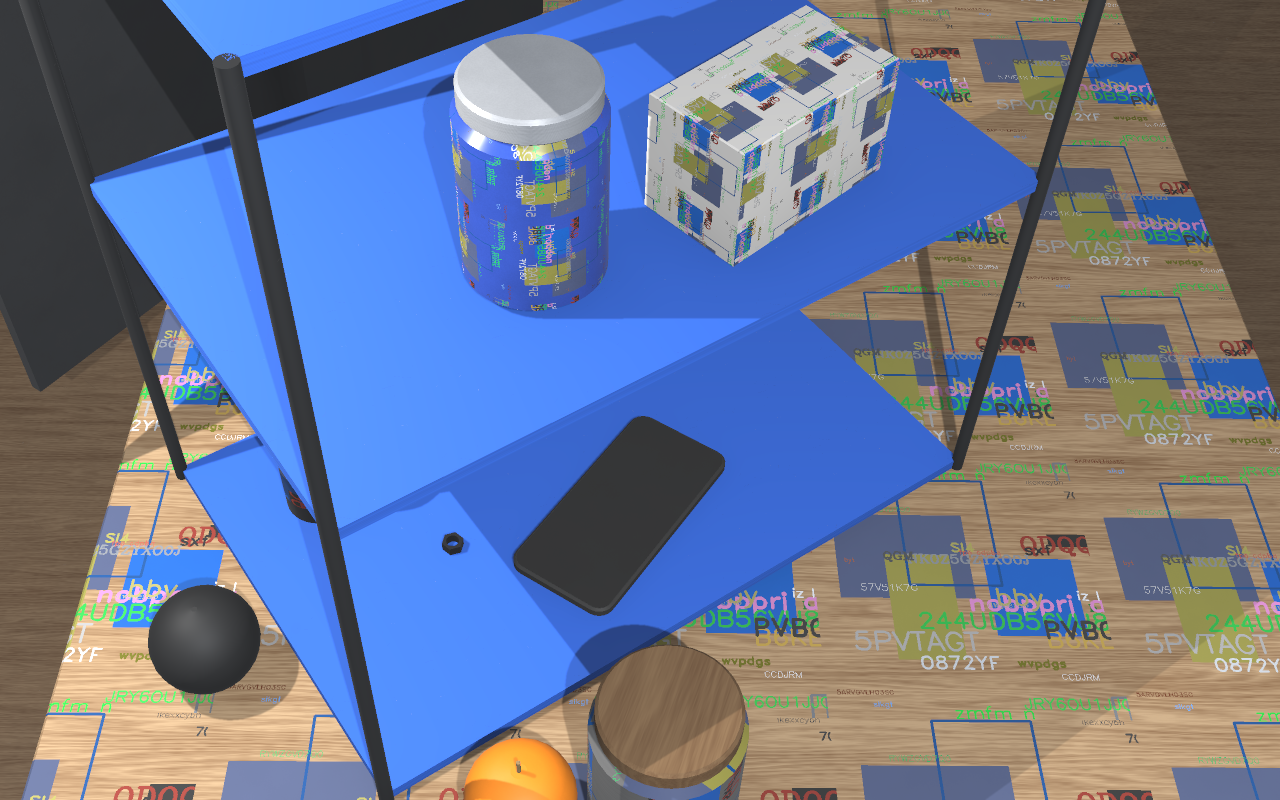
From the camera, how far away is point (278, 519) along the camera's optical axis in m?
0.995

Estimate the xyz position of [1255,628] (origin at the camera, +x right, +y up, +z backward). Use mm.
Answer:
(409, -152, -970)

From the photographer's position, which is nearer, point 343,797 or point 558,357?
point 558,357

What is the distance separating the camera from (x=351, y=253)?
795 millimetres

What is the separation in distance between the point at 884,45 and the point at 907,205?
0.613 m

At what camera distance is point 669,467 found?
1.025 meters

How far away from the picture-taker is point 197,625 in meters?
0.871

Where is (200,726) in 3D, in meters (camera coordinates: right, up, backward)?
(-0.270, -0.201, -0.899)

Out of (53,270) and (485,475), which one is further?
(485,475)

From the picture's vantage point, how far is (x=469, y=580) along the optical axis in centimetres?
96.6

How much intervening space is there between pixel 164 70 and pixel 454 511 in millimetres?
342

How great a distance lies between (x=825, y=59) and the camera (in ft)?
2.607

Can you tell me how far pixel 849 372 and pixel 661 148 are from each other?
1.197ft

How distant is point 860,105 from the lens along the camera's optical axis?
2.608 ft

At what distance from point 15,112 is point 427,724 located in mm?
432

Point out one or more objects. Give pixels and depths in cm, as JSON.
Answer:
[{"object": "box", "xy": [768, 132], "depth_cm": 75.1}]

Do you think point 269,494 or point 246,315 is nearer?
point 246,315

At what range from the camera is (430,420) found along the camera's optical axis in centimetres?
71.7
